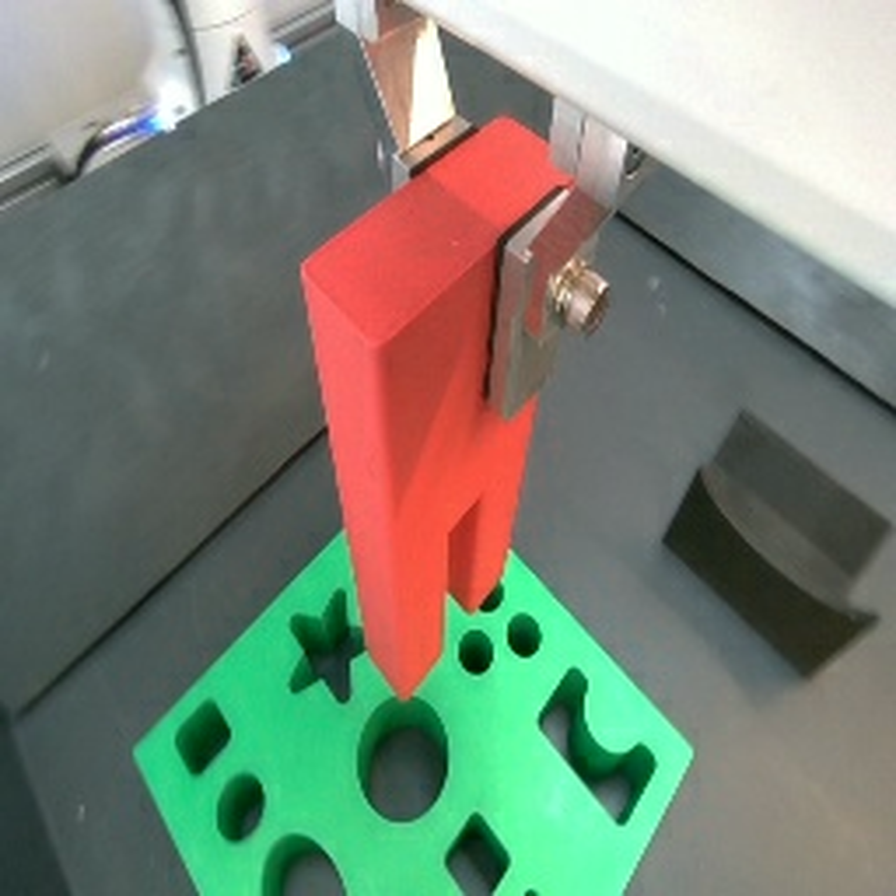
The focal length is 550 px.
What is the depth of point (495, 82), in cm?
46.7
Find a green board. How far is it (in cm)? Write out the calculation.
Pixel: (519, 782)
Edges: (162, 714), (663, 714)
Size in the image = 663 - 162 = 501 px
Physical size: about 29.3 cm
Depth = focal length * physical size / size in the image = 550 * 29.3 / 501 = 32.2 cm
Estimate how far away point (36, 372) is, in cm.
32.1
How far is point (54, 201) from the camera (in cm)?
30.2
